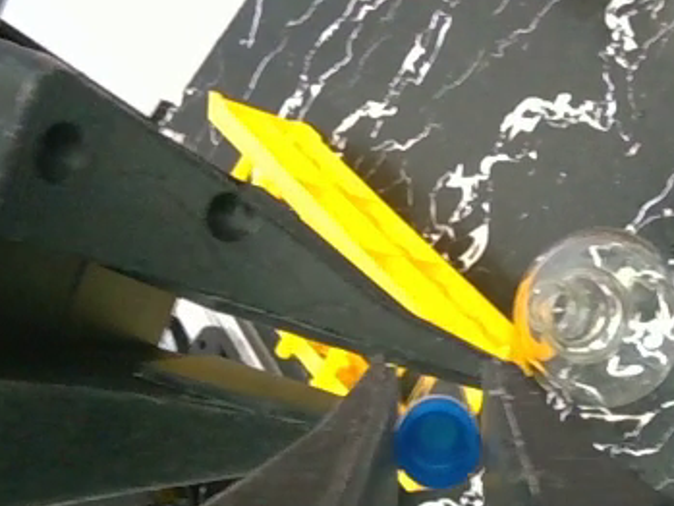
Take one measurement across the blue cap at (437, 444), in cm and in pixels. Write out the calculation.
Physical span ≈ 1.4 cm
Opposite edges: (437, 394), (437, 489)
Span in pixels = 489 - 394 = 95 px
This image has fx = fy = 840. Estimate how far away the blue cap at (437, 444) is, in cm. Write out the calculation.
Distance = focal length * physical span / span in pixels = 840 * 1.4 / 95 = 12.4 cm
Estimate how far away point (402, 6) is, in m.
0.517
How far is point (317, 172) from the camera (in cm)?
47.6
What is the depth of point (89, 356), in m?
0.143
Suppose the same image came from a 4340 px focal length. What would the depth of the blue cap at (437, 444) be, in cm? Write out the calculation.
Distance = focal length * physical span / span in pixels = 4340 * 1.4 / 95 = 64.0 cm
